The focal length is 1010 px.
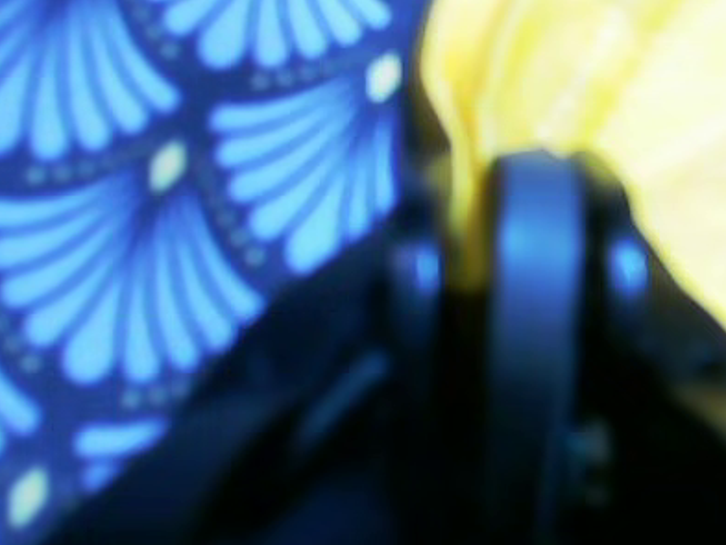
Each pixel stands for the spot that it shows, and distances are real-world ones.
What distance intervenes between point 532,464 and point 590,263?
0.068 feet

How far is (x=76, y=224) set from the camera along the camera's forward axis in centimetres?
13.3

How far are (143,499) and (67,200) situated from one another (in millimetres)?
71

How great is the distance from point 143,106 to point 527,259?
62 millimetres

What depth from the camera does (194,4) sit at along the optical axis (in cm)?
13.6

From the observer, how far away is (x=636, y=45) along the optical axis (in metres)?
0.122

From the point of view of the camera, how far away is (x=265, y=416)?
0.079 m

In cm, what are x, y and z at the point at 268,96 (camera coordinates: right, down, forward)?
(-1.2, -2.3, 13.2)

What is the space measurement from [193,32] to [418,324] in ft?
0.203

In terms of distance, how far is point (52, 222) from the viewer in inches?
5.26

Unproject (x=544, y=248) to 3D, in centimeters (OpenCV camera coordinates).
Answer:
(1.8, -0.2, 9.5)

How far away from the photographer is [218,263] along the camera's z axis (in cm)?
12.9

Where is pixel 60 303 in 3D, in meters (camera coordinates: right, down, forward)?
(-0.037, 0.004, 0.132)

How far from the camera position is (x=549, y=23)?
12.2 cm

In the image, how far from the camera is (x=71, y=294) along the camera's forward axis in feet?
0.432

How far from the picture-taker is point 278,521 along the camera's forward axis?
7.7 centimetres
